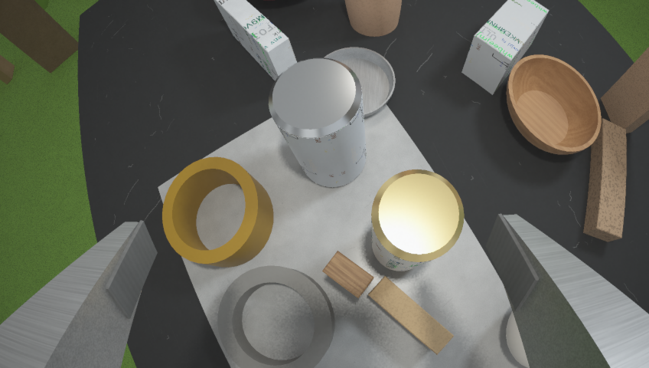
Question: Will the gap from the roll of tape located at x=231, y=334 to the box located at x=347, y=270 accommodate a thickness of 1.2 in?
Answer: No

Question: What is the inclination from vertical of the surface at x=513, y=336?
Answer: About 11 degrees

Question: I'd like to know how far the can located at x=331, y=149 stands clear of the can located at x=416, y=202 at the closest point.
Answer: About 1.9 in

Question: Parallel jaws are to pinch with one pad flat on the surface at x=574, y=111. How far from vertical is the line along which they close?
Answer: About 53 degrees

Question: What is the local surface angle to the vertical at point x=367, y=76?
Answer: About 90 degrees

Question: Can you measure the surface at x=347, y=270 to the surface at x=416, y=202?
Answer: About 3.2 in

